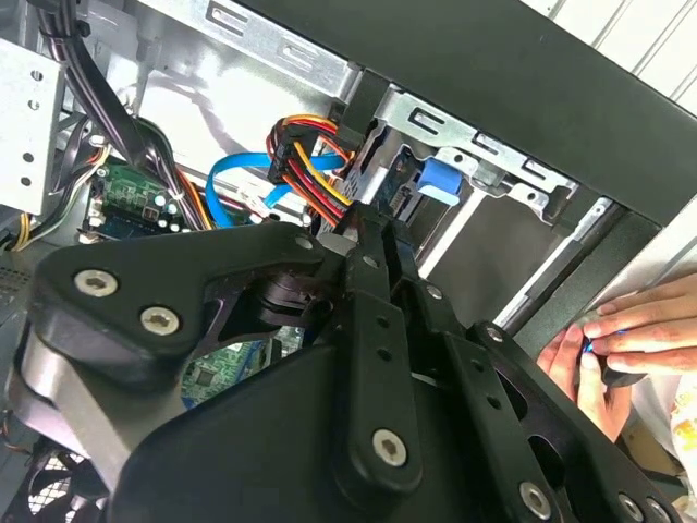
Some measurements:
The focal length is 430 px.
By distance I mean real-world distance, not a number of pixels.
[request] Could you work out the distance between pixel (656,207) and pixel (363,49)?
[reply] 123 millimeters
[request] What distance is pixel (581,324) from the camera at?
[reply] 419 millimeters
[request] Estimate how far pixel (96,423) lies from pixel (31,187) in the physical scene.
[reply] 134 millimeters
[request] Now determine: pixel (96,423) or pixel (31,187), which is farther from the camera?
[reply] Pixel (31,187)
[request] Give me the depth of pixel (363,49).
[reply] 129 millimeters
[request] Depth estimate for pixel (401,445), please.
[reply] 64 millimeters
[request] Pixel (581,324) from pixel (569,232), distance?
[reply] 298 millimeters
